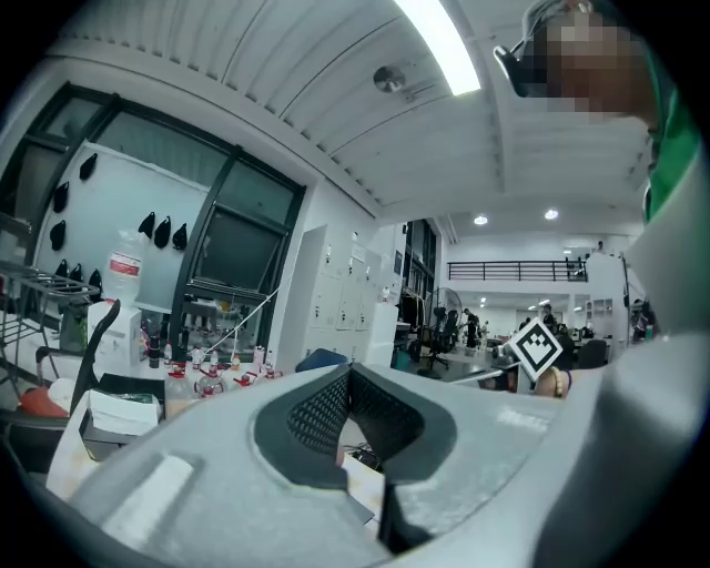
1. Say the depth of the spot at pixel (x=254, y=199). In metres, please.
About 1.73 m
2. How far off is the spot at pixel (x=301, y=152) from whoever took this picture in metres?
About 1.59 m
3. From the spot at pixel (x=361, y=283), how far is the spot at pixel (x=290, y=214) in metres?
About 1.30 m
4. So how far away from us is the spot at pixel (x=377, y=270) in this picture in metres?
About 2.00 m
